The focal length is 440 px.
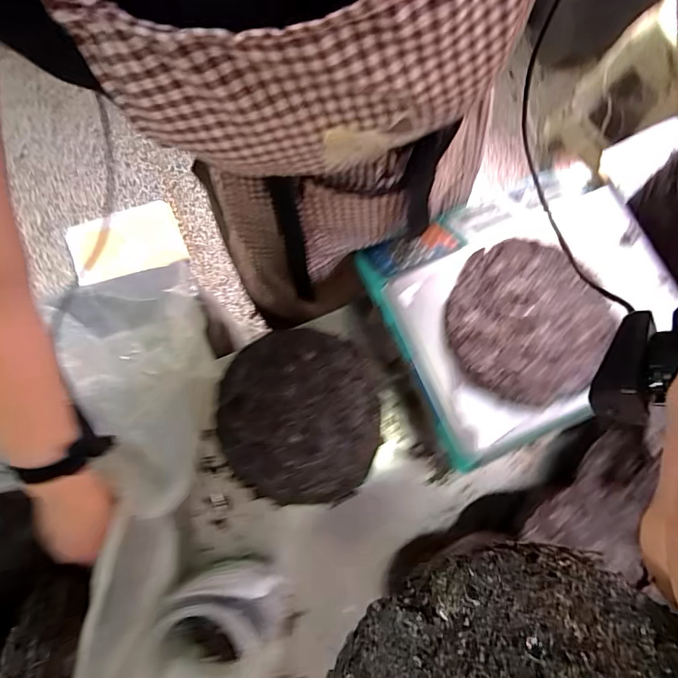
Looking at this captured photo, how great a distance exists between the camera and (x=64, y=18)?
0.200 m

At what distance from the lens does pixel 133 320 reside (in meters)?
0.716

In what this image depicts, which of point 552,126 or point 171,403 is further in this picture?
point 552,126

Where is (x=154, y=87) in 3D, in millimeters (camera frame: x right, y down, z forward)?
(-95, -129, 230)

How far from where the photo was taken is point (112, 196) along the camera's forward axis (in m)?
1.455

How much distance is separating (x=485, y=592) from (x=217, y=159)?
0.295 metres

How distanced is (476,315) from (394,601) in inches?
13.86

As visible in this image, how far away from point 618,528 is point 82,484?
2.128ft

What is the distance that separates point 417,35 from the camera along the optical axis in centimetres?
20.6

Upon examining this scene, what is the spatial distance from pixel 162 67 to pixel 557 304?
45.7cm

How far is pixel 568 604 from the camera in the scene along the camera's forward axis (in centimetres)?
20.0

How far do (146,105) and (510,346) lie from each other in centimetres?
42.1

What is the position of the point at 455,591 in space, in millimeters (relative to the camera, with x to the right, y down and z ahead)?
(61, 133, 223)

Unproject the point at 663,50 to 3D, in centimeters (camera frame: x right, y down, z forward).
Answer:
(78.3, -69.4, 108.2)

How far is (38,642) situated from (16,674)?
26 mm

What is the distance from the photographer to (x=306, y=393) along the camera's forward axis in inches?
20.28

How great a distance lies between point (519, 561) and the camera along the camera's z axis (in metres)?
0.216

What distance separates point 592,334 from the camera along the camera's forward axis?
506 millimetres

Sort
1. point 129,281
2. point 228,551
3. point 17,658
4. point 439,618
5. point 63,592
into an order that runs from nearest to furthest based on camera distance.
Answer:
point 439,618 → point 17,658 → point 63,592 → point 228,551 → point 129,281

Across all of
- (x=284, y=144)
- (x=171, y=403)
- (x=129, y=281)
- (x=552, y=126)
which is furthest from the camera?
(x=552, y=126)

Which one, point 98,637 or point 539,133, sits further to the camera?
point 539,133

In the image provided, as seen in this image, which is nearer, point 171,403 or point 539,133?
point 171,403

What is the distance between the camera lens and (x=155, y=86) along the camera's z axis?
0.230m
